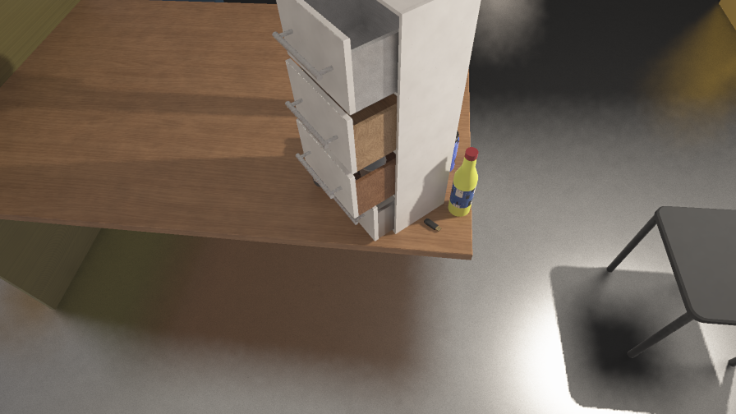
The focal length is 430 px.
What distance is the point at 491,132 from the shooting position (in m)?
2.469

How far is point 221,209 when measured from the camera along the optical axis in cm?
124.3

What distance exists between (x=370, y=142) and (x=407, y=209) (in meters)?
0.315

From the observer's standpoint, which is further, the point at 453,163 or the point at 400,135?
the point at 453,163

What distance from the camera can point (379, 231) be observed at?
3.721 feet

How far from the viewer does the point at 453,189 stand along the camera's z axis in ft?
3.702

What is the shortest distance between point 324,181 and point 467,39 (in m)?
0.462

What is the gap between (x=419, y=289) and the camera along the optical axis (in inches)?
75.95

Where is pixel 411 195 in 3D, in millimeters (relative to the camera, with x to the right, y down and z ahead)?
(109, -30, 1076)

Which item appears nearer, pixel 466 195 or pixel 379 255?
pixel 466 195

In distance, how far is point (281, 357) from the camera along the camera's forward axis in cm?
177.8

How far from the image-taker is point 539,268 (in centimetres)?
196.8

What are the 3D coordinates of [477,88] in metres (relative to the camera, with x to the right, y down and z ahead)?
(0.682, -0.738, 2.693)

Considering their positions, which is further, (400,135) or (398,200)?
(398,200)

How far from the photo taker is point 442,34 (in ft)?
2.437

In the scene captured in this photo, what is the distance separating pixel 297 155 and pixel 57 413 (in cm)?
154.3

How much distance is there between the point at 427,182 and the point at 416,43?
424mm
